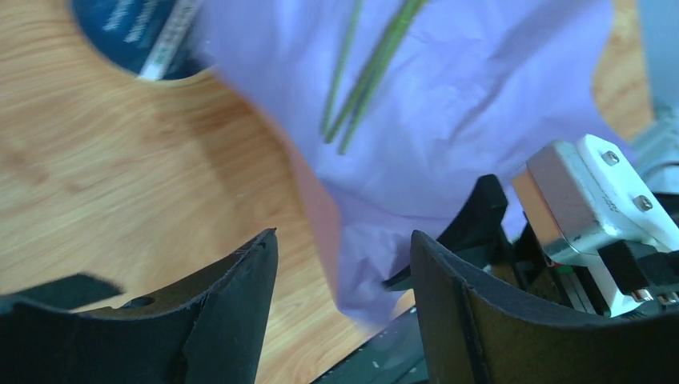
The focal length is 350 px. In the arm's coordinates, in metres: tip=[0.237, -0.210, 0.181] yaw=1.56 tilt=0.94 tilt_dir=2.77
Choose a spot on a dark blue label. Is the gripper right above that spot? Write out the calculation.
Dark blue label: pixel (138, 30)
Spot straight below the gripper: (257, 207)
Gap right in the image ≈ -0.087 m
Gap up in the image ≈ 0.121 m
Image right, in the arm's axes = (cos(yaw), sin(yaw)) = (cos(1.56), sin(1.56)) = (0.011, 1.000)
Image up, in the arm's axes = (-sin(yaw), cos(yaw)) = (-1.000, 0.011)
Move = gap right × image right + gap up × image up = -0.087 × (0.011, 1.000) + 0.121 × (-1.000, 0.011) = (-0.122, -0.086) m
New position = tip + move = (0.237, -0.210) + (-0.122, -0.086) = (0.115, -0.296) m
Length of the move = √((-0.122)² + (-0.086)²) = 0.149 m
Lined up (within 0.02 m)? 0.149 ≥ 0.02, so no
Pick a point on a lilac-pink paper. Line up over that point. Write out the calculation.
Lilac-pink paper: pixel (482, 95)
Spot straight below the gripper: (257, 207)
Gap right in the image ≈ 0.250 m
Gap up in the image ≈ 0.125 m
Image right, in the arm's axes = (cos(yaw), sin(yaw)) = (cos(1.56), sin(1.56)) = (0.011, 1.000)
Image up, in the arm's axes = (-sin(yaw), cos(yaw)) = (-1.000, 0.011)
Move = gap right × image right + gap up × image up = 0.250 × (0.011, 1.000) + 0.125 × (-1.000, 0.011) = (-0.122, 0.251) m
New position = tip + move = (0.237, -0.210) + (-0.122, 0.251) = (0.115, 0.041) m
Length of the move = √((-0.122)² + 0.251²) = 0.279 m
Lined up before moving (within 0.02 m)? 0.279 ≥ 0.02, so no
